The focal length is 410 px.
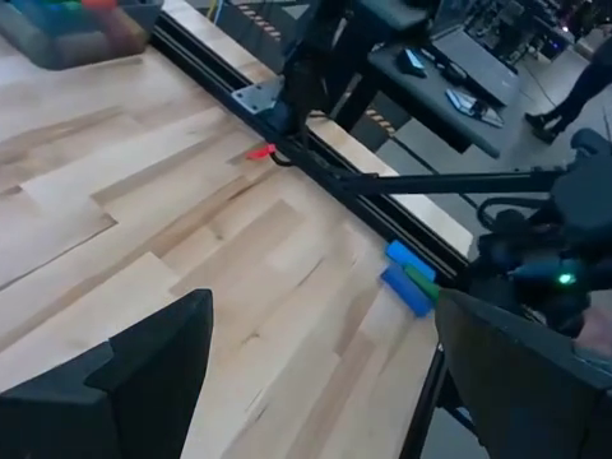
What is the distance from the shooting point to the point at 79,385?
0.189ft

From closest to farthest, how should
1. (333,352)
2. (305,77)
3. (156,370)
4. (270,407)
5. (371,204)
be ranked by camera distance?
(156,370) < (270,407) < (333,352) < (305,77) < (371,204)

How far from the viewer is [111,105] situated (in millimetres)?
517

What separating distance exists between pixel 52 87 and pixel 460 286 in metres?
0.595

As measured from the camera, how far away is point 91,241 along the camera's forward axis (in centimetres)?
38.7

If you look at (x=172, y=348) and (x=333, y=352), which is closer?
(x=172, y=348)

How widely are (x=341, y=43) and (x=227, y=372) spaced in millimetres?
818

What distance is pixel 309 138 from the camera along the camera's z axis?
2.142 ft

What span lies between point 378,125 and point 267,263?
246.0 centimetres

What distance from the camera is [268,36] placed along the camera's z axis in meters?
2.800

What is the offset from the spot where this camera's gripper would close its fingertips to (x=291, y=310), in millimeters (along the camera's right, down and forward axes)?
(-22, 69, 343)

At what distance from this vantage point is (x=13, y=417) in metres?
0.039

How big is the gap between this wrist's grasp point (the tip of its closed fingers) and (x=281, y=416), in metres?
0.303

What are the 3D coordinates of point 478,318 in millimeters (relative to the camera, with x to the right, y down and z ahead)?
(36, 19, 88)

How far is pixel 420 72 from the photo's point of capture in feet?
3.082

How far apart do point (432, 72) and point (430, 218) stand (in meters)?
0.487

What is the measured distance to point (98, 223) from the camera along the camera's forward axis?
403mm

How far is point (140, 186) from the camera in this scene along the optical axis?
1.501ft

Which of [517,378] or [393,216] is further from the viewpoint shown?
[393,216]

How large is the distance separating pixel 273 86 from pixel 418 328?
44.5cm

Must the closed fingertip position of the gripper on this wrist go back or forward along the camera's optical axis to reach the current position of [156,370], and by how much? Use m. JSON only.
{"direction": "back", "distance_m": 0.039}

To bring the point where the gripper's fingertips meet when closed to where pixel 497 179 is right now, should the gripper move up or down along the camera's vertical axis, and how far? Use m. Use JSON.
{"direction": "up", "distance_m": 0.081}

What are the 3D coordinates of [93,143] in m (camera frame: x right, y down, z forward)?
(-0.245, -0.099, 0.464)

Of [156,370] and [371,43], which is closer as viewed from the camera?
[156,370]

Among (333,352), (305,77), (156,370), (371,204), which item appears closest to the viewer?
(156,370)

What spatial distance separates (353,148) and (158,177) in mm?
369

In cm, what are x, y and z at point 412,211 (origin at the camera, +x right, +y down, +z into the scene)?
(17.4, -3.0, 68.9)
